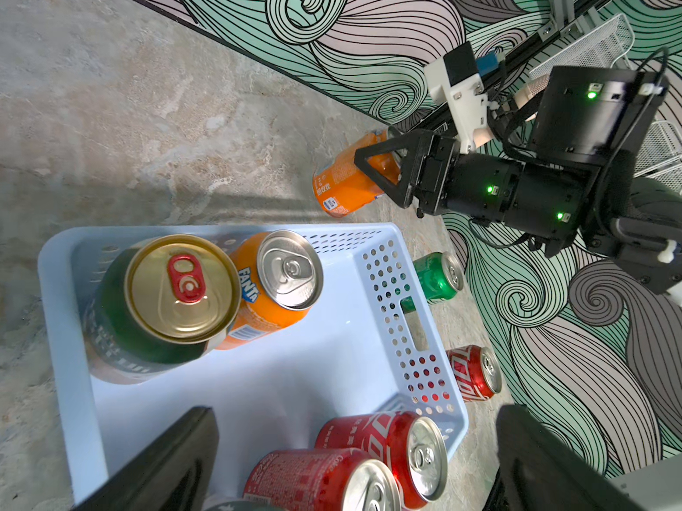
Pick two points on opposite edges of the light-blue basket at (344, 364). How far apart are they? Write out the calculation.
Real size: about 35.7 cm
Edge pixels: (53, 365), (444, 352)
Size in the image = sqrt((444 - 53)^2 + (365 - 352)^2) = 391 px
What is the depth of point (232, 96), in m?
0.384
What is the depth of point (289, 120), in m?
0.453
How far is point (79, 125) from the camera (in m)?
0.245
